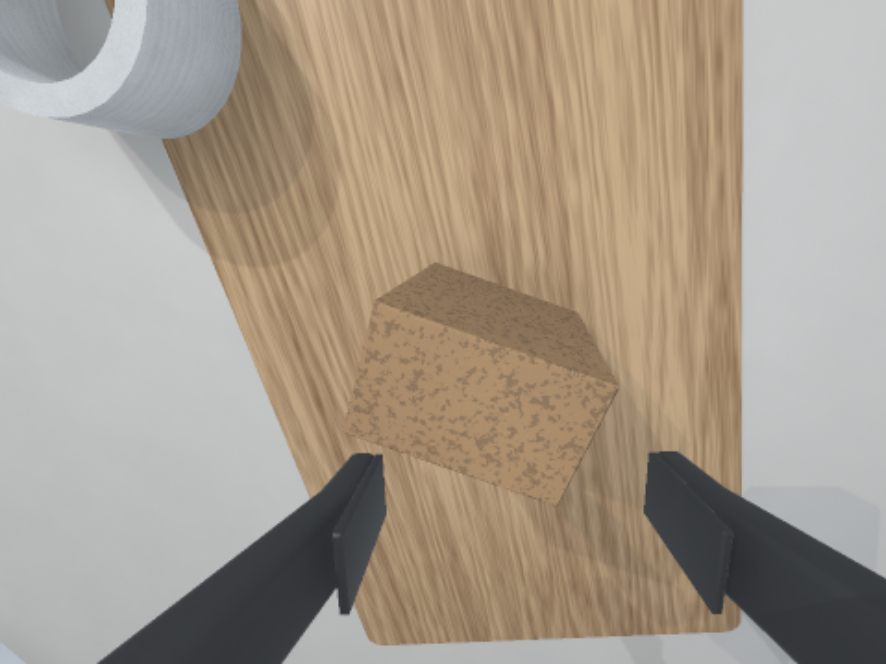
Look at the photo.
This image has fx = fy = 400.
How far forward is the box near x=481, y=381, measured from the fingertips along where the gripper points? -> around 1.2 cm
How far above or below the gripper's pointing line does the box sit in the in-hand camera? -> 2.7 cm up
My fingers need to get to point x=13, y=23. Left or right, up or down, forward or back, by how much each? -> 20.1 cm left; 15.8 cm up; 8.4 cm forward
In which lateral direction, left or right, does point x=544, y=293 sit relative to the gripper? -> right
How much lateral travel brings the tool tip in line with the box? -> 0.9 cm left
Is point x=716, y=295 less than 7.8 cm from the gripper's fingertips? Reply YES or NO. -> NO
Distance from the jaw tips to point x=544, y=293 along the approach axis? -> around 9.8 cm
